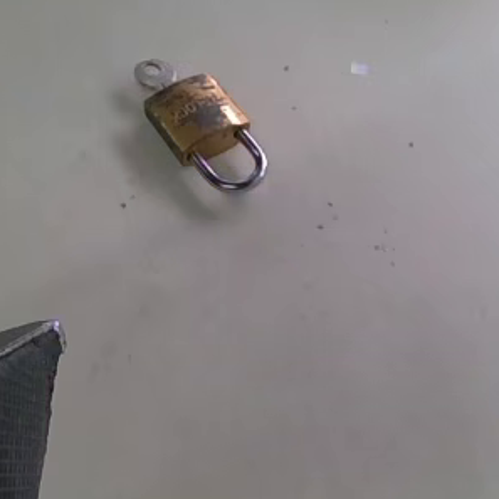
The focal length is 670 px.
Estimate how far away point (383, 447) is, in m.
0.153
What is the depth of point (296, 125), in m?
0.210
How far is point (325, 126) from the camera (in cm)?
21.0
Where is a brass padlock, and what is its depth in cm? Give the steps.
Pixel: (197, 116)
Endpoints: (171, 148), (229, 96)
Span in the image = sqrt((229 - 171)^2 + (148 - 96)^2) = 78 px
Real span ≈ 2.4 cm
Distance = focal length * real span / span in the image = 670 * 2.4 / 78 = 20.6 cm
